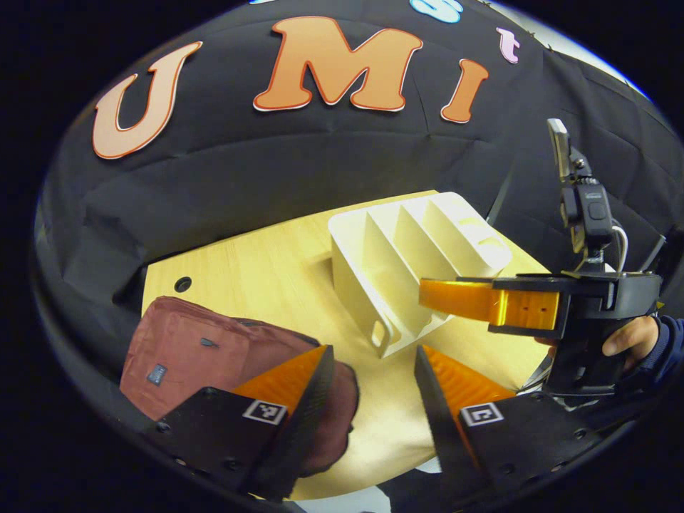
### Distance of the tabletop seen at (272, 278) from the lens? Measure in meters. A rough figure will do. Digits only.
0.25

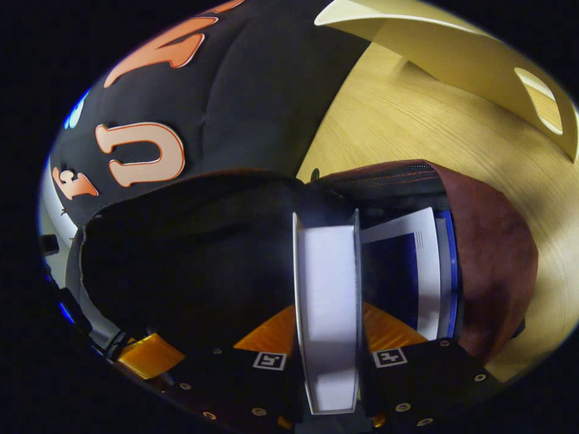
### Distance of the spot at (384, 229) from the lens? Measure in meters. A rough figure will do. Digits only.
0.17

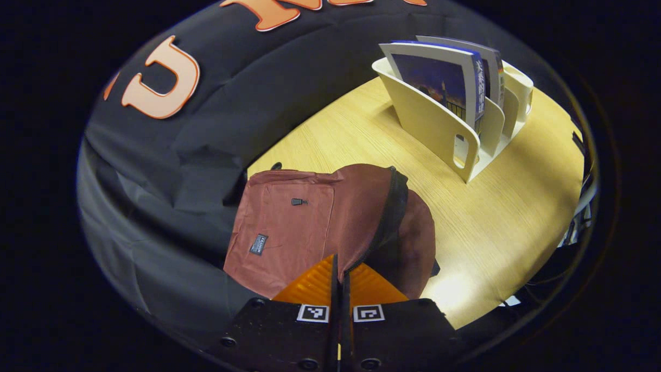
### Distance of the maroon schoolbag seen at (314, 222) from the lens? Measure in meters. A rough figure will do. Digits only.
0.27

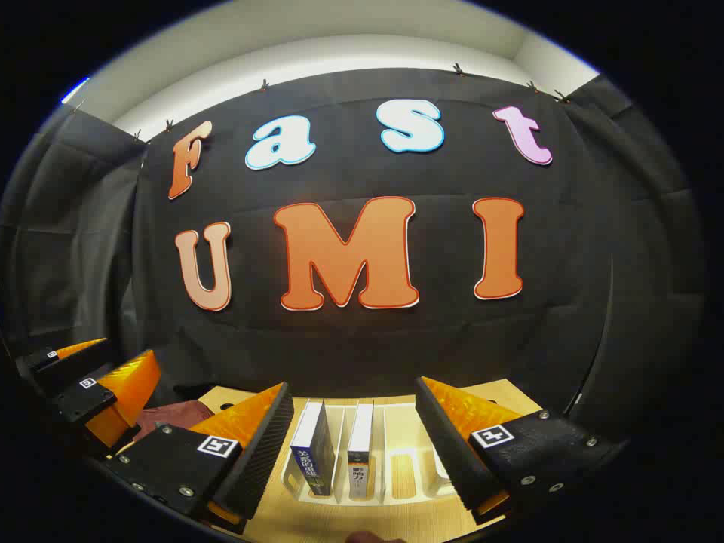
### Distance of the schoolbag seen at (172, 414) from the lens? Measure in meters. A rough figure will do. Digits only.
0.37

